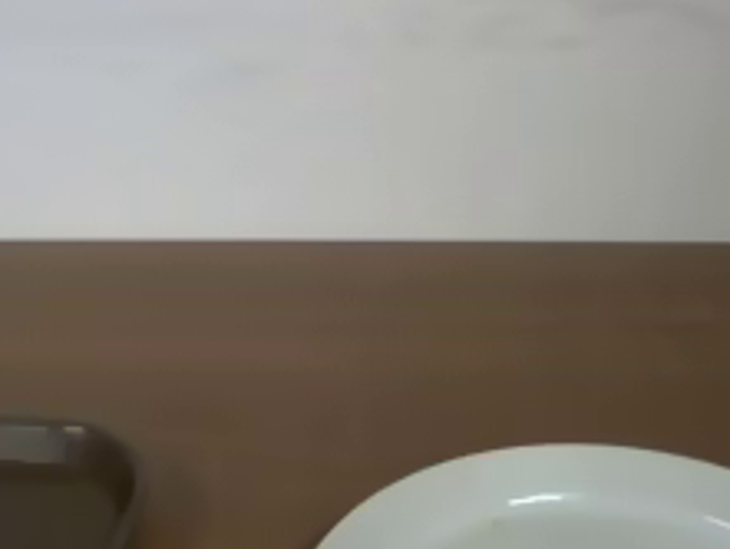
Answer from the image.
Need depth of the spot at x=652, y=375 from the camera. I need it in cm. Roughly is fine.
49 cm
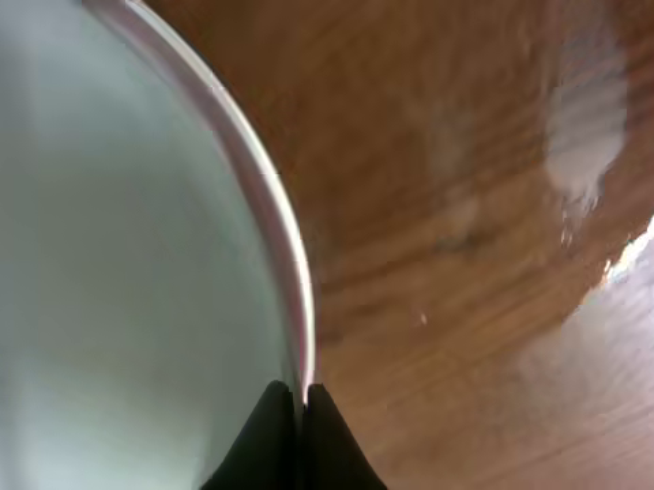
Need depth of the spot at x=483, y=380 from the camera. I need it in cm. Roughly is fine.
14 cm
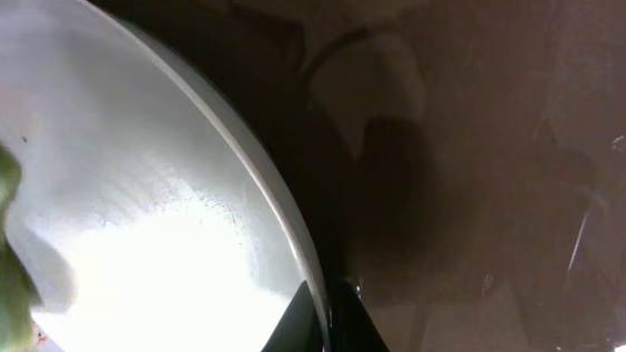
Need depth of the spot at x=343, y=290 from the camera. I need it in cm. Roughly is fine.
9 cm
